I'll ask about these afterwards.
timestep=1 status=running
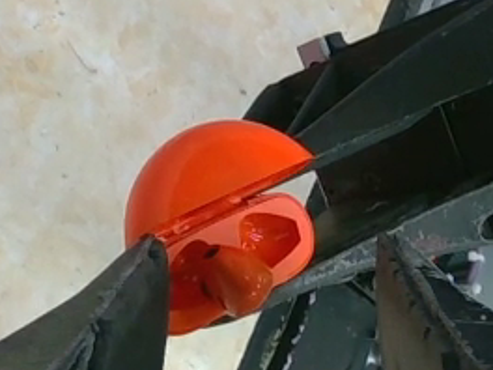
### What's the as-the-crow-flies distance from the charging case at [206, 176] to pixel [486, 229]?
About 8.4 centimeters, straight-line.

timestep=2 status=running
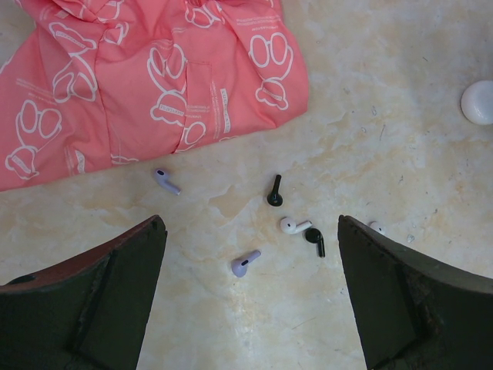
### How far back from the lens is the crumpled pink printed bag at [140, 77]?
It's about 21.7 centimeters away.

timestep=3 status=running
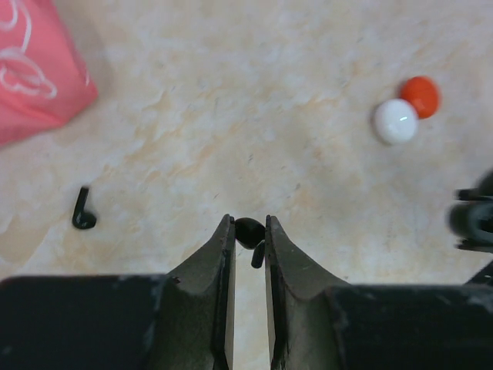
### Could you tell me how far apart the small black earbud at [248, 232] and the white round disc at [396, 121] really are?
Just about 24.8 centimeters.

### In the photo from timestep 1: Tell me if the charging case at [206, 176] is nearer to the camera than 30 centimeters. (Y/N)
Y

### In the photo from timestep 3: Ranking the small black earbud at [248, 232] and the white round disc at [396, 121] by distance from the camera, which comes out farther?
I think the white round disc.

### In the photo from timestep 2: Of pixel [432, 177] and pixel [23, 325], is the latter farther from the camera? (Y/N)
N

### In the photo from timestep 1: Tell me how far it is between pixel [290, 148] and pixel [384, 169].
7.7 centimeters

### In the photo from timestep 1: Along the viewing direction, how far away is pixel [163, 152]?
Depth: 15.1 centimeters.

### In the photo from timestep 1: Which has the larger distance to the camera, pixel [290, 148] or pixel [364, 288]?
I'd go with pixel [364, 288].

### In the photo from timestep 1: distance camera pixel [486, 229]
Maybe 19.0 centimeters.

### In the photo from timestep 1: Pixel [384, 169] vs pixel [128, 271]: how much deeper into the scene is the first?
It's 10.7 centimeters farther away.

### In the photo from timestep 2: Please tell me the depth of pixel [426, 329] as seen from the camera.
Roughly 7.4 centimeters from the viewpoint.

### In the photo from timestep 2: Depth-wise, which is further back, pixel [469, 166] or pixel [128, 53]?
pixel [469, 166]

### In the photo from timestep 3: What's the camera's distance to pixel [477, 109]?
It's about 38.8 centimeters away.

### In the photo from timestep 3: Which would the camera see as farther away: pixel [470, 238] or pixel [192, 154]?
Pixel [192, 154], I'd say.

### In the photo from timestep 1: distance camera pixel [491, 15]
The depth is 18.3 centimeters.

